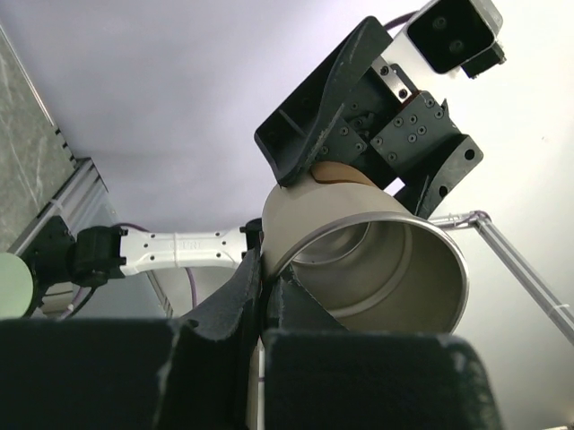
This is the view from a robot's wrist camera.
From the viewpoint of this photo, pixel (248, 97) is 723 millimetres away.
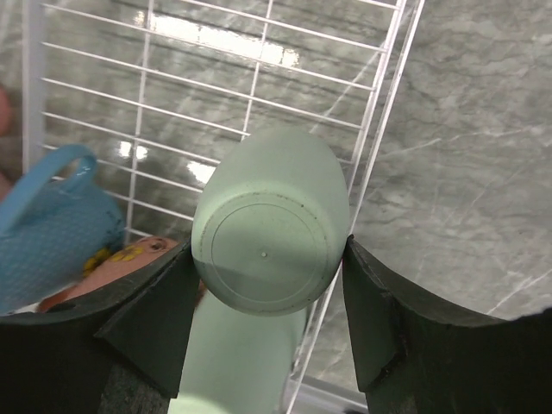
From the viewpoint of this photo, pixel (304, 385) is 357 millimetres away.
